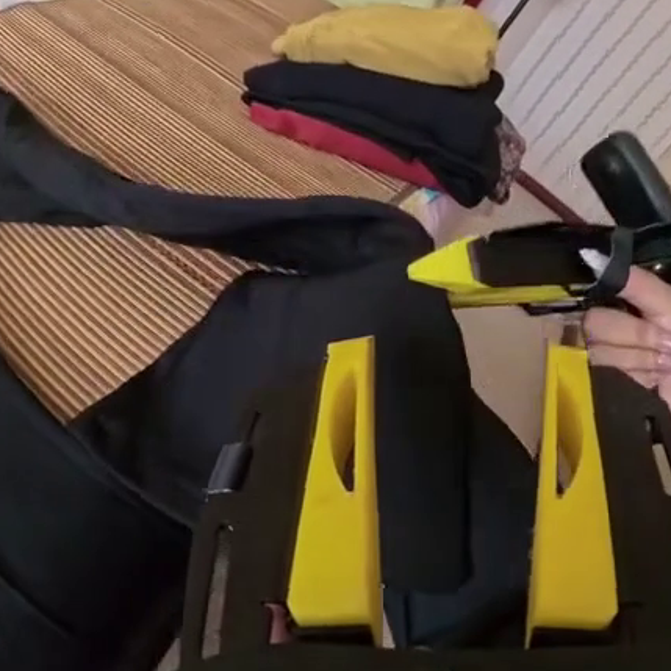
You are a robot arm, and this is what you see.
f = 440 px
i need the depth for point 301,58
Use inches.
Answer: ~23.0 inches.
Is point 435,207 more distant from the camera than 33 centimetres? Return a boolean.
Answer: True
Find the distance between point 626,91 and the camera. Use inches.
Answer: ~63.2 inches.
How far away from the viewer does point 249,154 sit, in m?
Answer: ~0.553 metres.
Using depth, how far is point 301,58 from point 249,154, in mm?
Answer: ~176 millimetres.
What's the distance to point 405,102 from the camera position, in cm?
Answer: ~56.8 centimetres.
